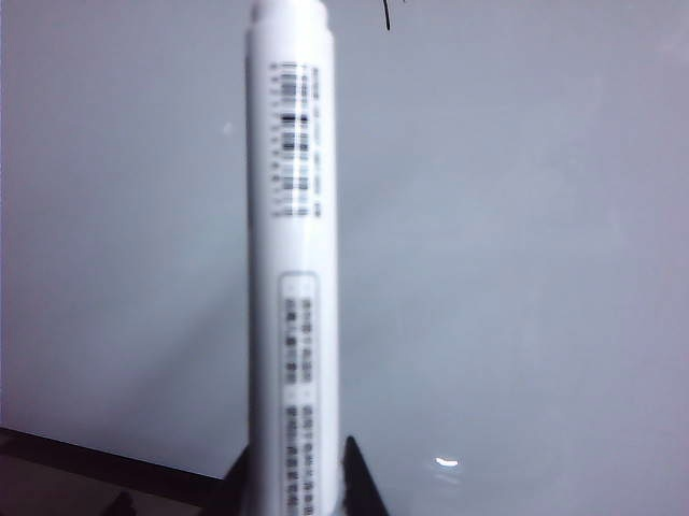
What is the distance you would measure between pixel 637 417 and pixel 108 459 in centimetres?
61.9

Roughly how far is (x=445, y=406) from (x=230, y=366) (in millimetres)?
221

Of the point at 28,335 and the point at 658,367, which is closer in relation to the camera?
the point at 658,367

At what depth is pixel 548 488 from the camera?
42.6 cm

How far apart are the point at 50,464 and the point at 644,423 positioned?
696 mm

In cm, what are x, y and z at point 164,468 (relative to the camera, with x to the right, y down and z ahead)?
(-23.5, 26.7, 61.9)

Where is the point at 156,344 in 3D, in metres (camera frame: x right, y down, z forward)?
(-0.208, 0.095, 0.528)

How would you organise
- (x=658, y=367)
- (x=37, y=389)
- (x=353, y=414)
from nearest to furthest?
1. (x=658, y=367)
2. (x=353, y=414)
3. (x=37, y=389)

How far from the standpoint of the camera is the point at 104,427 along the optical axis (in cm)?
63.3

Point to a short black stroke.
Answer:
[387, 12]

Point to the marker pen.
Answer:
(293, 269)

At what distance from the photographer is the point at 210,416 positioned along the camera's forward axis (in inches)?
21.62

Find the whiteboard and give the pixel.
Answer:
(518,269)

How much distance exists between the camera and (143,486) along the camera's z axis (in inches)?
23.65

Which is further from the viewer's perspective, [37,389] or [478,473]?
[37,389]

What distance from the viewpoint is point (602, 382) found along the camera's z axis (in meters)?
0.355

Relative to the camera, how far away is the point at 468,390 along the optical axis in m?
0.400

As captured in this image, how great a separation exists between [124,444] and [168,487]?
0.091m

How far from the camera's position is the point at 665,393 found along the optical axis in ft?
1.124

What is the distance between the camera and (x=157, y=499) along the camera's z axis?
58.1cm
